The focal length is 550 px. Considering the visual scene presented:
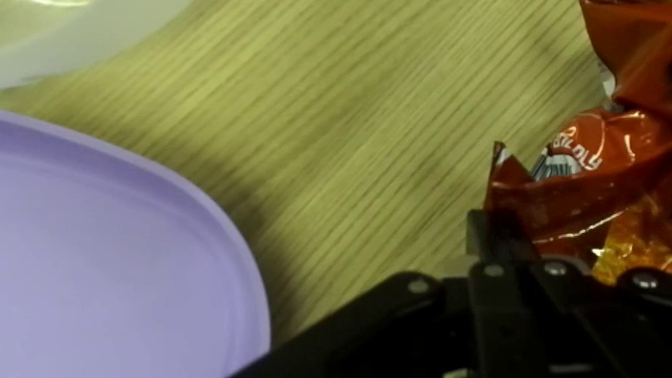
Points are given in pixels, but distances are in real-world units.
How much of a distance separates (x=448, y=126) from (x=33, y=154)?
16.0 cm

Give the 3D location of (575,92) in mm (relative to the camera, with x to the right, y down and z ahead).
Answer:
(97, -39, 214)

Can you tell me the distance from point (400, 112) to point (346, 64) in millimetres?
29

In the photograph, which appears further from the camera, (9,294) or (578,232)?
(9,294)

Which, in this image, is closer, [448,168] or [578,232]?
[578,232]

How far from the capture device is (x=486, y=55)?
0.216 m

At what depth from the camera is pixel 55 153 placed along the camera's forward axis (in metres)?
0.218

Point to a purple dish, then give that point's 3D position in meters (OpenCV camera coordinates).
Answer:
(62,312), at (-0.104, 0.047, 0.221)

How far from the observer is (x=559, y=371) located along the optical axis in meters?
0.096

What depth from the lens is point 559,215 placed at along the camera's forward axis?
0.162 m

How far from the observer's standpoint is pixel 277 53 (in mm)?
220

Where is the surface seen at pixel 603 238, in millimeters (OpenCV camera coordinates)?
(85, 16, 165)

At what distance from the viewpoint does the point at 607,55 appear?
0.180 meters

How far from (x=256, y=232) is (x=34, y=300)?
87 mm

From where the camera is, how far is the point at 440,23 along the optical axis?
0.712 feet

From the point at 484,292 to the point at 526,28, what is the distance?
141mm

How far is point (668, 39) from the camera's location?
0.161 m
